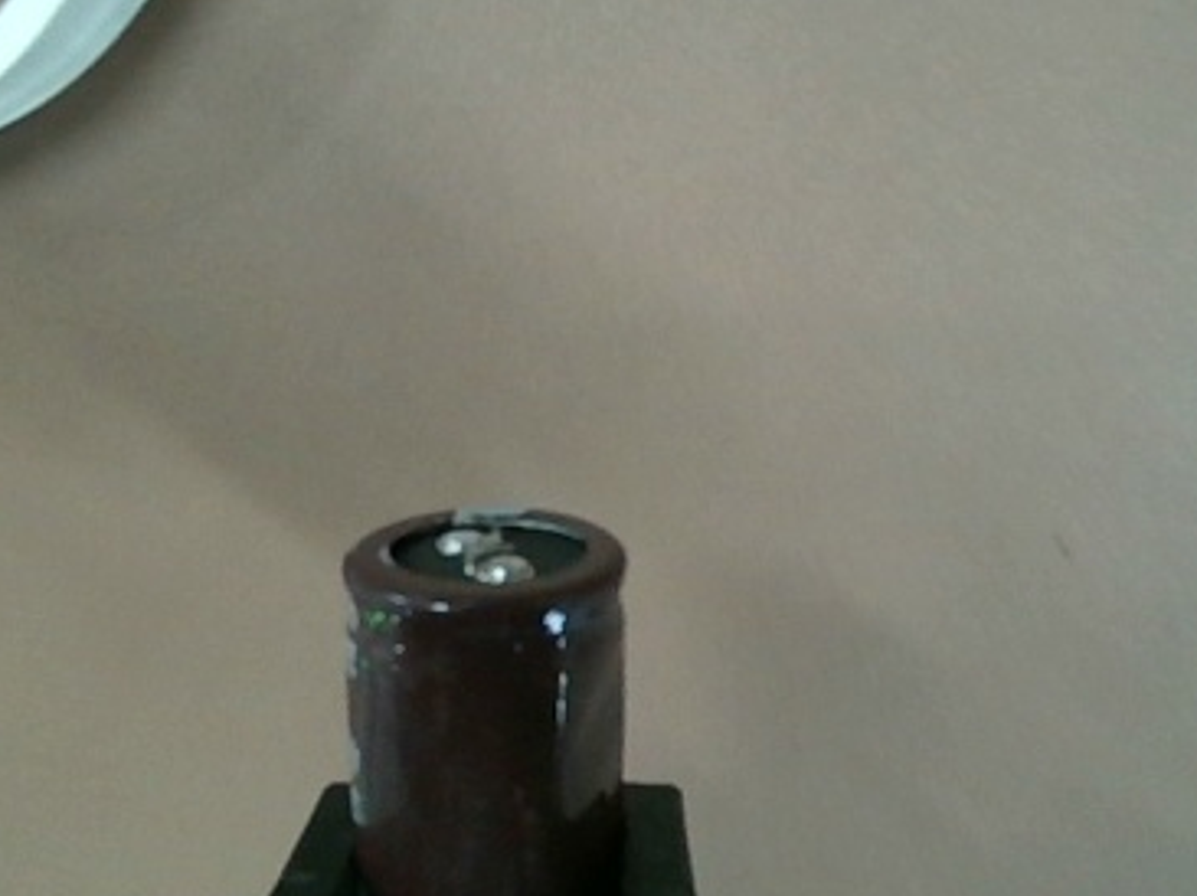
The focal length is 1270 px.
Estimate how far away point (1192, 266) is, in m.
0.200
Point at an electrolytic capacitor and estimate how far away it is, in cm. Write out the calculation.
Position in the image: (482, 848)
Opposite edges: (351, 820), (622, 817)
Size in the image = √((622 − 351)² + (820 − 817)²) = 271 px
Actual size ≈ 2.9 cm
Depth = focal length × actual size / size in the image = 1270 × 2.9 / 271 = 13.6 cm
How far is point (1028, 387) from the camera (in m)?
0.210
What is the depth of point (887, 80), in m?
0.201
